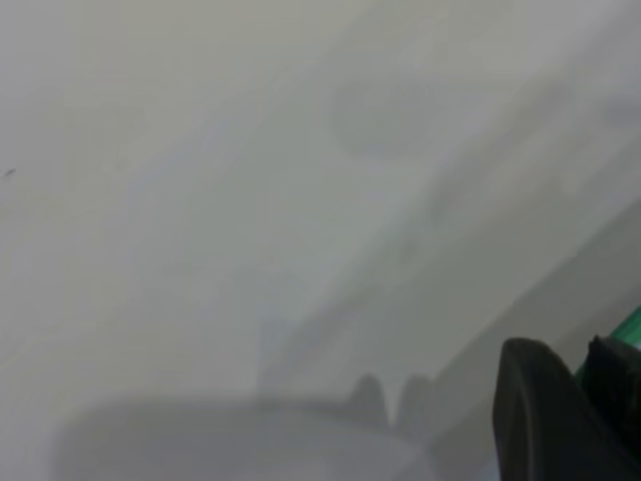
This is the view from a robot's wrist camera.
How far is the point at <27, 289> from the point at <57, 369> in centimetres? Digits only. 2.8
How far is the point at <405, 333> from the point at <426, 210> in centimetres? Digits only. 4.6
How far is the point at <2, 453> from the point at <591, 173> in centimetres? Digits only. 21.5
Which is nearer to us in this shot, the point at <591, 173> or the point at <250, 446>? point at <250, 446>
